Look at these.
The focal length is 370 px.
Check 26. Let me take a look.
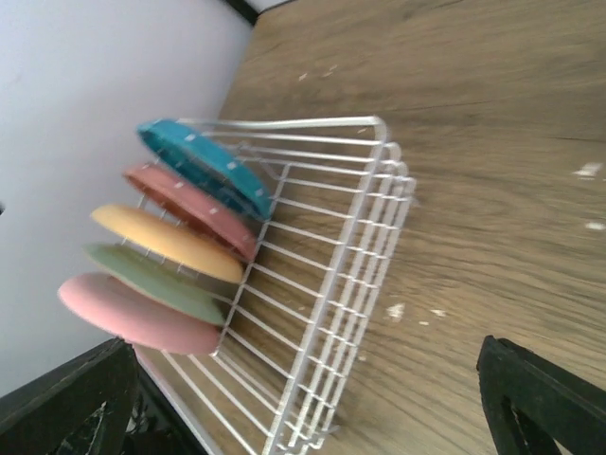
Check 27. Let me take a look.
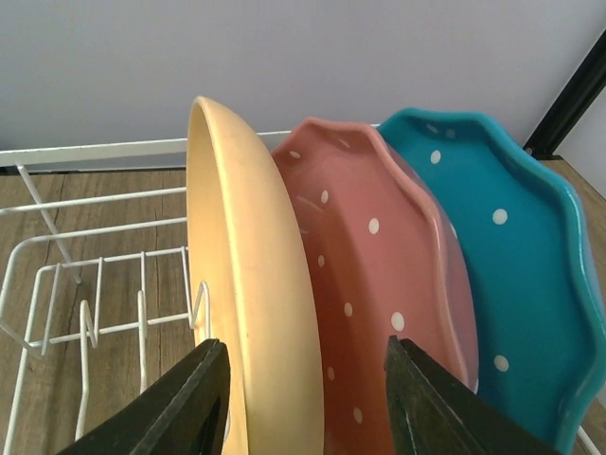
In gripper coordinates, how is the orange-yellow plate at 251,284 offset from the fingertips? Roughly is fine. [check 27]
Should be 1 centimetre left, 2 centimetres up and 0 centimetres forward.
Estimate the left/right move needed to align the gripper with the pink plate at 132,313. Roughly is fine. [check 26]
About 18 centimetres left.
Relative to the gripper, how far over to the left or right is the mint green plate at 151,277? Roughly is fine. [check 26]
Just about 16 centimetres left.
